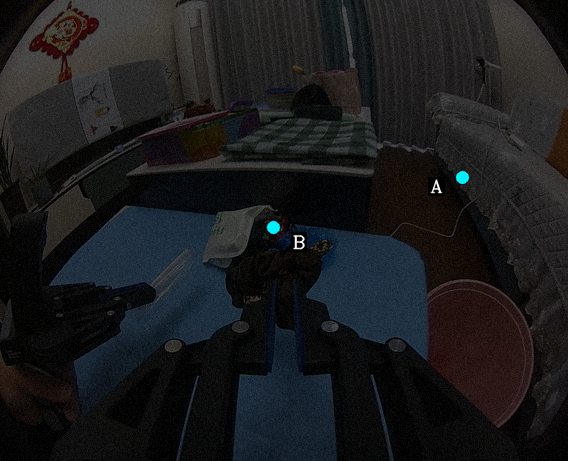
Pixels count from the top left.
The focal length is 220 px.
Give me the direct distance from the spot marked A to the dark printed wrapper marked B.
1067 mm
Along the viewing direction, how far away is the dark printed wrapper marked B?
322 mm
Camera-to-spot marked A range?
797 mm
